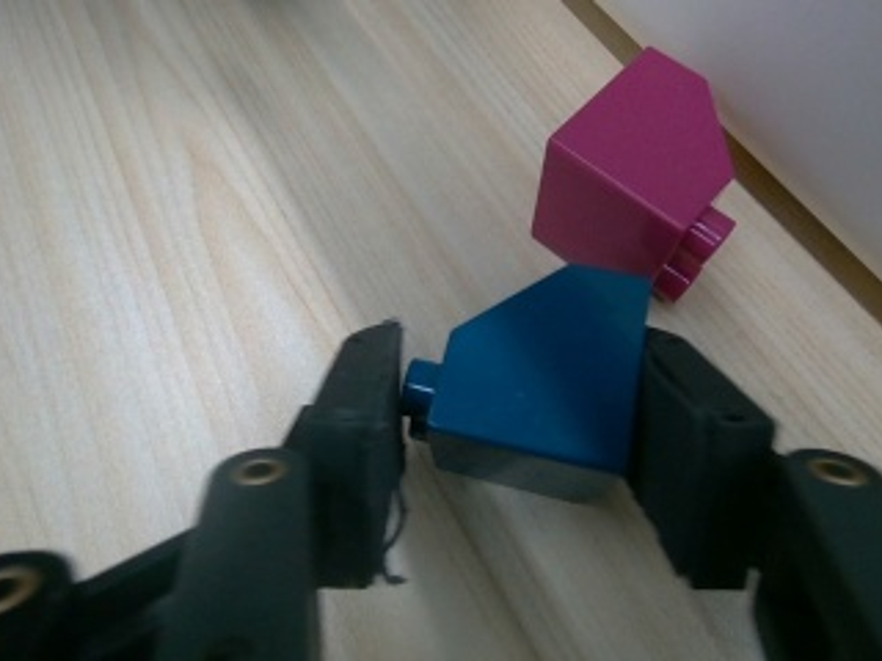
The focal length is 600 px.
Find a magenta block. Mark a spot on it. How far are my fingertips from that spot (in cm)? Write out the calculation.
Where the fingertips would meet: at (504, 365), depth ≈ 11.2 cm
Magenta block: at (638, 172), depth ≈ 10.2 cm
Forward = object depth − fingertip depth = 10.2 − 11.2 = -1.0 cm
Right of the fingertips ≈ 2.2 cm
Down from the fingertips ≈ -3.4 cm
Distance = √(forward² + right² + down²) = √((-1.0)² + 2.2² + (-3.4)²) = 4.2 cm
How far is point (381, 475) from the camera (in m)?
0.07
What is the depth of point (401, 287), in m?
0.13
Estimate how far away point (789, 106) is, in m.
0.12
